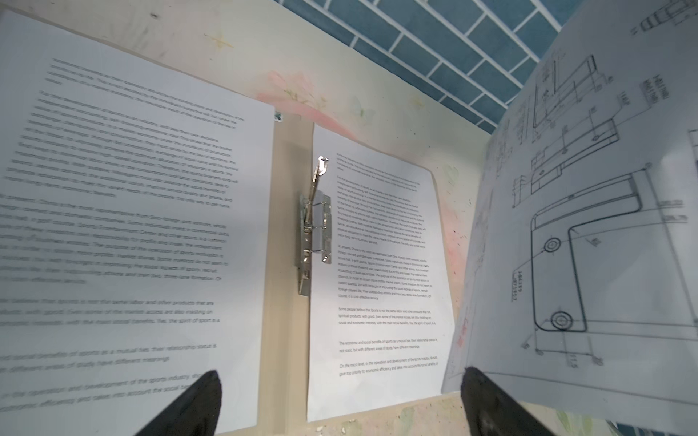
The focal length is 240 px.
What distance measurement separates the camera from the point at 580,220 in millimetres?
118

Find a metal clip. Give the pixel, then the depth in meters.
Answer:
[315,230], 0.258 meters

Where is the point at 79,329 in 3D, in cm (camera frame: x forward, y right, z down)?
(16.2, -17.4, 5.7)

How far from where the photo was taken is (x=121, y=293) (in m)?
0.177

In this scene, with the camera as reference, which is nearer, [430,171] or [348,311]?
[348,311]

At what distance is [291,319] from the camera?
0.231 m

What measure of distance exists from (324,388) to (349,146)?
268 mm

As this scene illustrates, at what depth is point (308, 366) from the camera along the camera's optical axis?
0.226m

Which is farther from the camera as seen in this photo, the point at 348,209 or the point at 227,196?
the point at 348,209

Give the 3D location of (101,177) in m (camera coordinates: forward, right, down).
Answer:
(0.189, -0.186, -0.043)

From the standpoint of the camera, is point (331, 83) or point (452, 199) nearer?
point (331, 83)

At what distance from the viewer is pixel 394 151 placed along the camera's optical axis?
377mm

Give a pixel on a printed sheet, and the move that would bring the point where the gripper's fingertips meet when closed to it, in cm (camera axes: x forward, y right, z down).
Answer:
(132, 189), offset (10.2, -16.7, -8.7)

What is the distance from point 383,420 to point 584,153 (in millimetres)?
263

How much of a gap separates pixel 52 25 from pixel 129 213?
164mm

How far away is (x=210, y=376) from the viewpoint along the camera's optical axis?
0.089 meters

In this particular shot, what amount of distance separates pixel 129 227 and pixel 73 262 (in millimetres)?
38

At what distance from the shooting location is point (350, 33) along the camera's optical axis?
39.6cm

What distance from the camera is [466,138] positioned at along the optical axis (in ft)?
1.689
